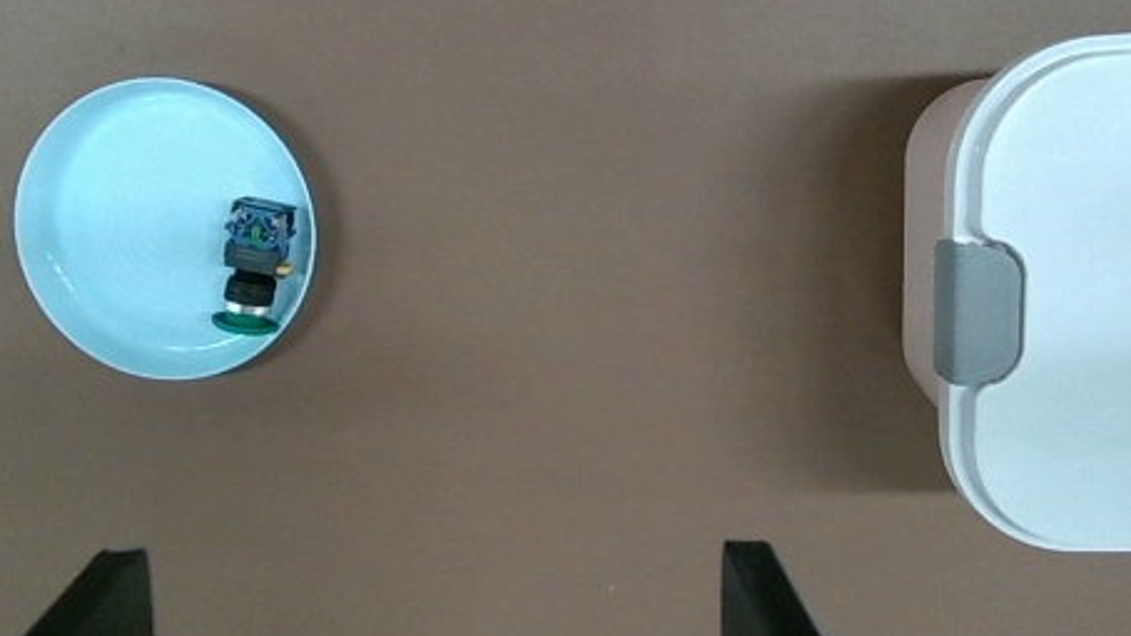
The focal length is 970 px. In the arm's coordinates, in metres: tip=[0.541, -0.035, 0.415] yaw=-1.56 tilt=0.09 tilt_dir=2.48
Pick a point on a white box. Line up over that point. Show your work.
White box: at (1119, 447)
Spot straight below the gripper: (526, 188)
Offset right in the picture ≈ 0.271 m
Offset up in the picture ≈ -0.098 m
Picture right, in the arm's axes = (cos(yaw), sin(yaw)) = (cos(-1.56), sin(-1.56)) = (0.011, -1.000)
Picture up, in the arm's axes = (-sin(yaw), cos(yaw)) = (1.000, 0.011)
Move = offset right · picture right + offset up · picture up = 0.271 · (0.011, -1.000) + (-0.098) · (1.000, 0.011) = (-0.095, -0.272) m
Goal = tip + move = (0.541, -0.035) + (-0.095, -0.272) = (0.446, -0.307) m
Distance to move = √((-0.095)² + (-0.272)²) = 0.288 m
Already lined up (within 0.02 m)? 0.288 ≥ 0.02, so no
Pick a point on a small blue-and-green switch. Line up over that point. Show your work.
Small blue-and-green switch: at (260, 260)
Spot straight below the gripper: (526, 188)
Offset right in the picture ≈ -0.156 m
Offset up in the picture ≈ -0.035 m
Picture right, in the arm's axes = (cos(yaw), sin(yaw)) = (cos(-1.56), sin(-1.56)) = (0.011, -1.000)
Picture up, in the arm's axes = (-sin(yaw), cos(yaw)) = (1.000, 0.011)
Move = offset right · picture right + offset up · picture up = -0.156 · (0.011, -1.000) + (-0.035) · (1.000, 0.011) = (-0.037, 0.156) m
Goal = tip + move = (0.541, -0.035) + (-0.037, 0.156) = (0.504, 0.121) m
Distance to move = √((-0.037)² + 0.156²) = 0.160 m
Already lined up (within 0.02 m)? 0.160 ≥ 0.02, so no
